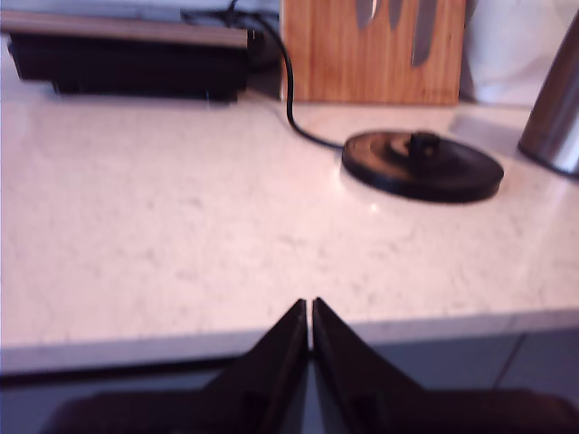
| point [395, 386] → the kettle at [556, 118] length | 457 mm. |
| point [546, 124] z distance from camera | 444 mm. |
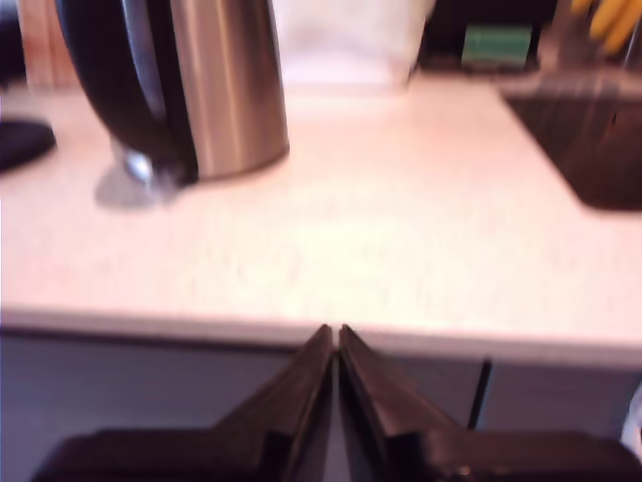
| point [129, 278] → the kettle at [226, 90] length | 156 mm. |
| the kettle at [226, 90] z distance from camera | 343 mm. |
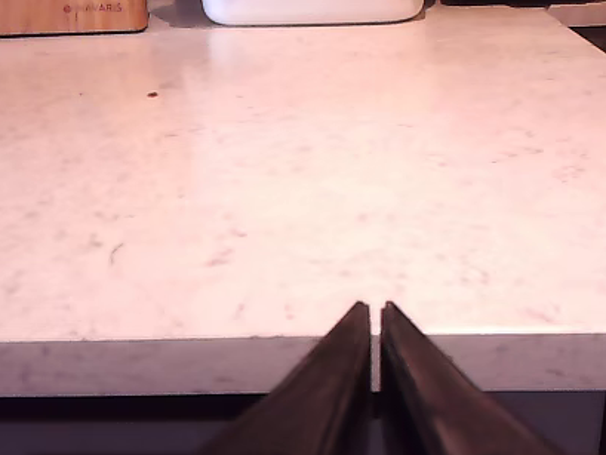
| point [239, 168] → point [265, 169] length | 13 mm. |
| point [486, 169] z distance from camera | 285 mm. |
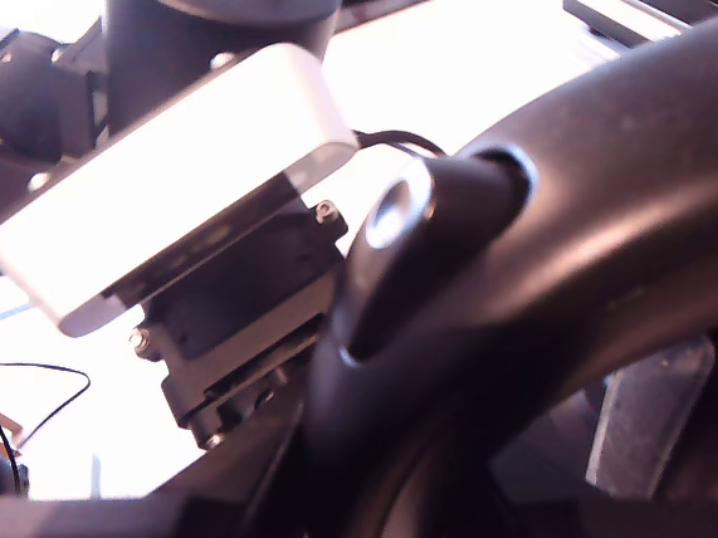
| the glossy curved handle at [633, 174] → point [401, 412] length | 42 mm. |
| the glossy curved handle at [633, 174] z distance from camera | 61 mm. |
